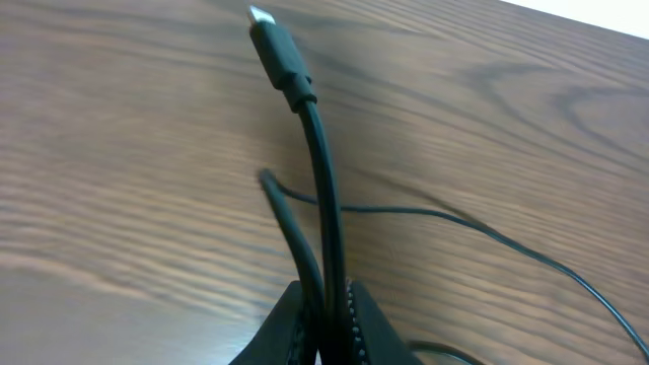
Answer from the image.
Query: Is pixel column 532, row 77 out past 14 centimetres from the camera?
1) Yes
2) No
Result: 1
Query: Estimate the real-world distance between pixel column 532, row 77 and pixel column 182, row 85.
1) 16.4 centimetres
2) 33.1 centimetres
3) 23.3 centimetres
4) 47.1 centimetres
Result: 2
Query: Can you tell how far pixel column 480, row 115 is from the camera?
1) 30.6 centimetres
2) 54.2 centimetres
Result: 1
